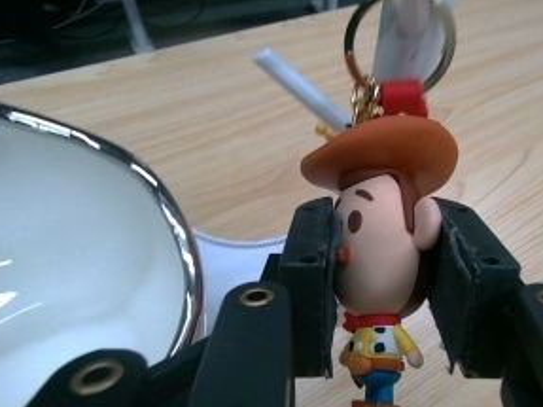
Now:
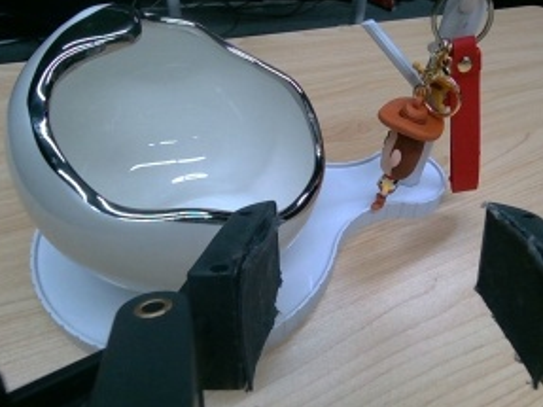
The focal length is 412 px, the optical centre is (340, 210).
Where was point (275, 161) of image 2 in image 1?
[155, 271]
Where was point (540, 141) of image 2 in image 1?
out of view
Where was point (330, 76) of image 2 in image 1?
[267, 95]
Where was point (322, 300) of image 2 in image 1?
out of view
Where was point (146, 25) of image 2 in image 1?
out of view
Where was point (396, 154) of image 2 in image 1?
hidden
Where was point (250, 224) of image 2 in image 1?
on the gripper
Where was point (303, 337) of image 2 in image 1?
out of view
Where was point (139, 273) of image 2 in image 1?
out of view
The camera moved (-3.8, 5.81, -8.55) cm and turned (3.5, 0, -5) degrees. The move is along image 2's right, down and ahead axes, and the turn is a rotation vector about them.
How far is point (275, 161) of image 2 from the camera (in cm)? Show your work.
Match in image 1: (155, 271)
Lens distortion: small
Corrected for the turn = (155, 271) rotated by (-3.5, 0, 5) degrees = (147, 280)
Parallax in x = 147 − 275 = -128 px
Pixels from centre = 147 − 340 = -193 px
Depth = (focal length × move right − pixels from centre × move ahead) ÷ parallax = (412 × (-3.8) − (-193) × (-8.55)) ÷ (-128) = (-1565.6 − 1650.15) ÷ (-128) = -3215.75 ÷ (-128) = 25.1 cm
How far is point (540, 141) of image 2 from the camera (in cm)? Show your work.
Match in image 1: out of view, so can't triangulate
Depth by eye ≈ 37.0 cm
